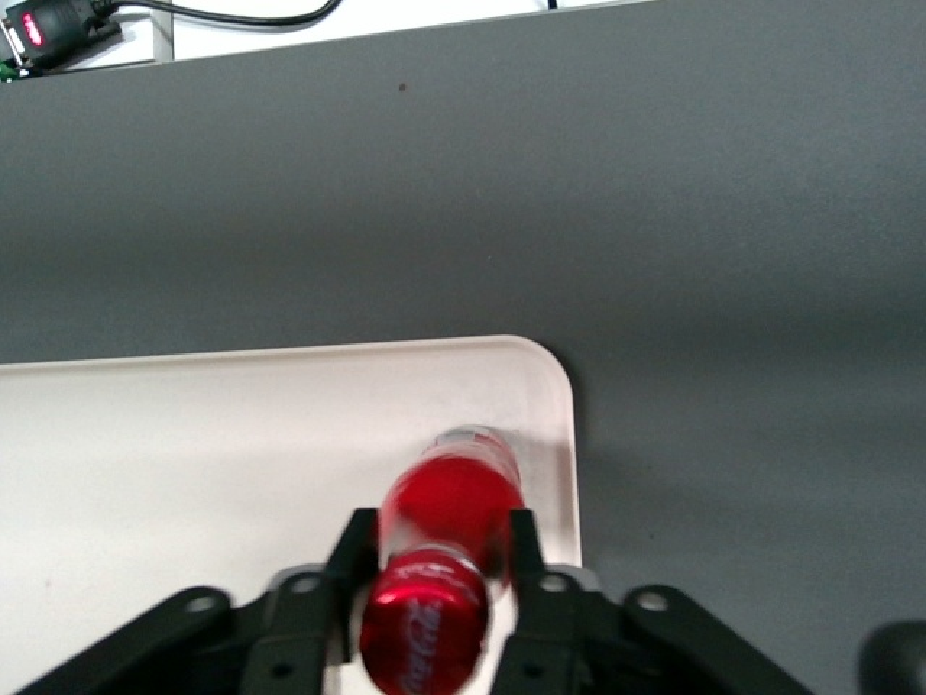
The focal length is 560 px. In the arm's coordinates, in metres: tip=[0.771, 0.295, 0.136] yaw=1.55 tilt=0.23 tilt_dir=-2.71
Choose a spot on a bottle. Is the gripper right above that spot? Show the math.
Bottle: pixel (442, 543)
Where the gripper would land: (434, 539)
Error right in the image ≈ 0.006 m
Error up in the image ≈ 0.005 m
Image right, in the arm's axes = (cos(yaw), sin(yaw)) = (cos(1.55), sin(1.55)) = (0.021, 1.000)
Image up, in the arm's axes = (-sin(yaw), cos(yaw)) = (-1.000, 0.021)
Move = error right * image right + error up * image up = 0.006 * (0.021, 1.000) + 0.005 * (-1.000, 0.021) = (-0.005, 0.006) m
New position = tip + move = (0.771, 0.295) + (-0.005, 0.006) = (0.766, 0.301) m
Length of the move = sqrt((-0.005)^2 + 0.006^2) = 0.008 m
Lined up (within 0.02 m)? 0.008 < 0.02, so yes
